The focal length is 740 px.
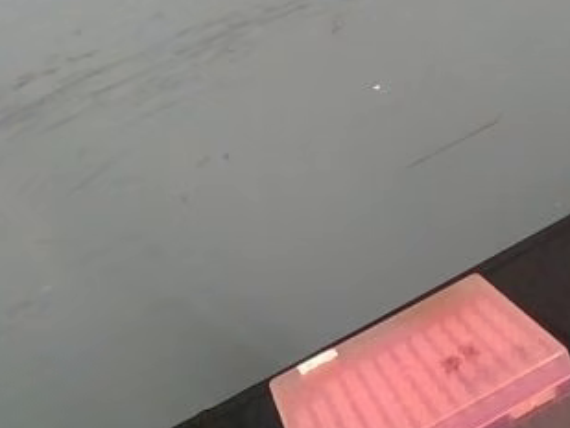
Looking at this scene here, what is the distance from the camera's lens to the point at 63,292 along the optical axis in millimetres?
650

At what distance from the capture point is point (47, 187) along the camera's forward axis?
618 millimetres

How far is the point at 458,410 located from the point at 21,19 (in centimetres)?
45.3

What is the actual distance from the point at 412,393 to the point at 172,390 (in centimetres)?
42.9

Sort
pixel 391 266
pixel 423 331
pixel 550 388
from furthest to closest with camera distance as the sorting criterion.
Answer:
pixel 391 266
pixel 423 331
pixel 550 388

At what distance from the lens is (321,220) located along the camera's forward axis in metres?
0.68

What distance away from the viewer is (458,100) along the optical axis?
0.68m

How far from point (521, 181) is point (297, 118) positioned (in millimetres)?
241

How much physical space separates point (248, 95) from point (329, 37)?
0.09 metres

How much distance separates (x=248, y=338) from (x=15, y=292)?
208mm

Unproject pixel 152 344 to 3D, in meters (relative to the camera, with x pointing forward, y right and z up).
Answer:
(0.684, -0.120, -0.118)

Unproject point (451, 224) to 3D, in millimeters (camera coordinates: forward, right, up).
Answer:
(714, 165, -10)

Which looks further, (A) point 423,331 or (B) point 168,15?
(B) point 168,15

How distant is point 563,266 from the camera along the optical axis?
0.43m

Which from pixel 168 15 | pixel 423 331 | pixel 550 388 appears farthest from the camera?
pixel 168 15

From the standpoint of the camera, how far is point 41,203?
62.0 centimetres

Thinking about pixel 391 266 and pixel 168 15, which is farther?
pixel 391 266

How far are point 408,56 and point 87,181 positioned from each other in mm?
299

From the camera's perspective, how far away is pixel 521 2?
0.66 meters

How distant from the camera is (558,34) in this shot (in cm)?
68.0

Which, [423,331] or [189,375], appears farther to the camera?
[189,375]

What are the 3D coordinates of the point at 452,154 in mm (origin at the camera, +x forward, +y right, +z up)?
(692, 162, 58)

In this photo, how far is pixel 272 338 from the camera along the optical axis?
709 mm
